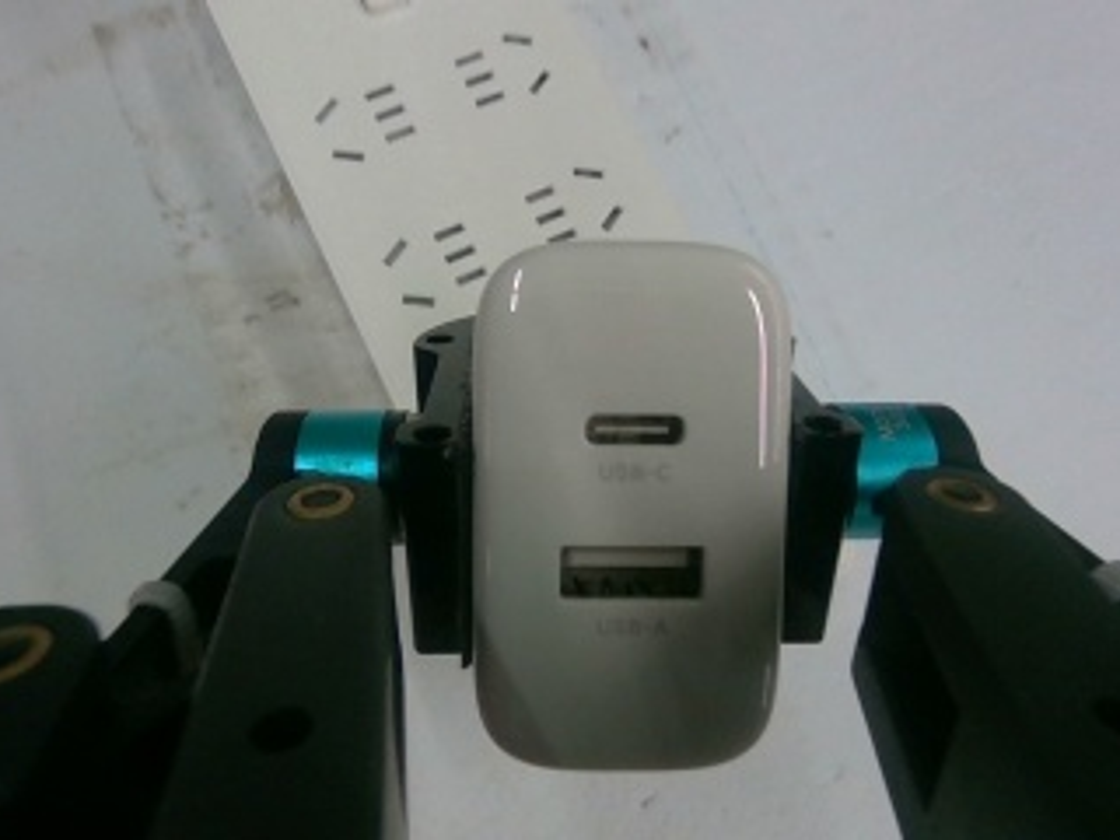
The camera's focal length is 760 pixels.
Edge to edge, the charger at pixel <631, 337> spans 0.035 meters.
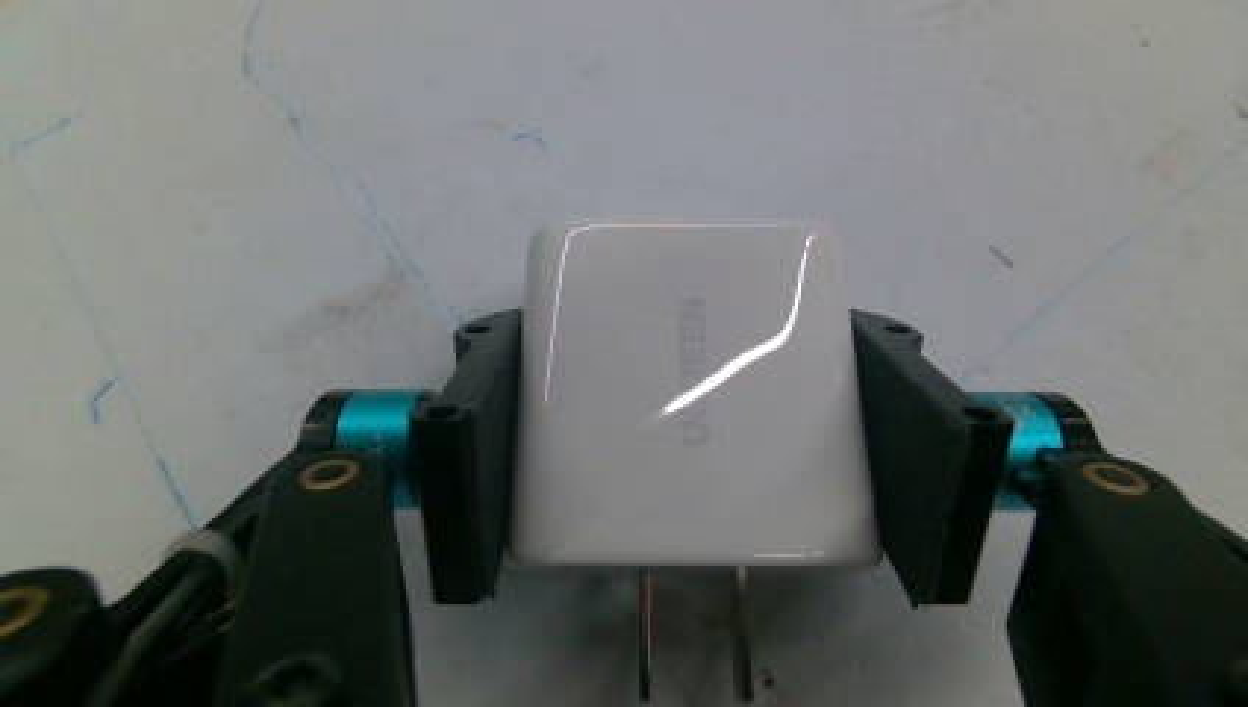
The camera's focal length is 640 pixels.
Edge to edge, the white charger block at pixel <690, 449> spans 0.046 meters.
